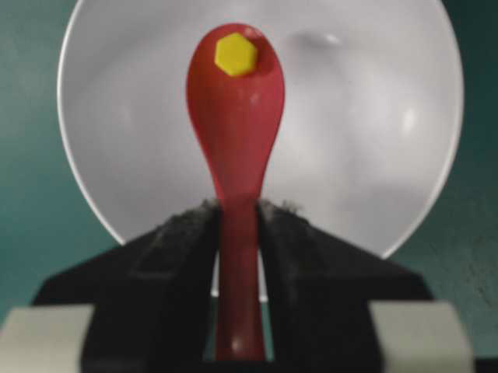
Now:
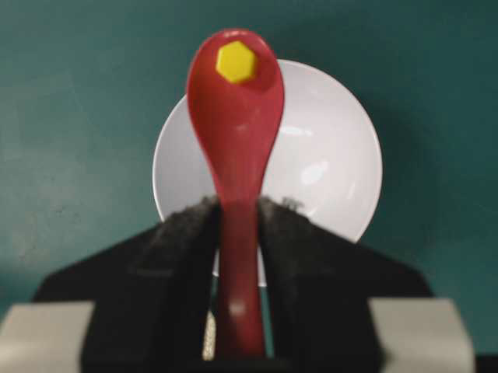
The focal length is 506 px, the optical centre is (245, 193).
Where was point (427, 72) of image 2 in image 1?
out of view
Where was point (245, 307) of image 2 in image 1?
moved
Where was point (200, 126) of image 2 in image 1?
moved
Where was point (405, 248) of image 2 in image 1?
[470, 202]
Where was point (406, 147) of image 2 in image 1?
[487, 38]
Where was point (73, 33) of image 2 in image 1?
out of view
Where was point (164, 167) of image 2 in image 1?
[84, 113]
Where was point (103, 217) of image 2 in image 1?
[25, 161]
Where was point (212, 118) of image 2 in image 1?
moved
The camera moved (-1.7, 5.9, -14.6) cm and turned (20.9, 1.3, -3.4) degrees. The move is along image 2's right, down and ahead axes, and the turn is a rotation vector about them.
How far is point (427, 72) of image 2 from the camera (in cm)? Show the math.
Same point in image 1: out of view, so can't triangulate
Depth ≈ 39.8 cm
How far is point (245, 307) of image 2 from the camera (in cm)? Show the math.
Same point in image 1: it moved, so can't triangulate
Depth ≈ 15.2 cm
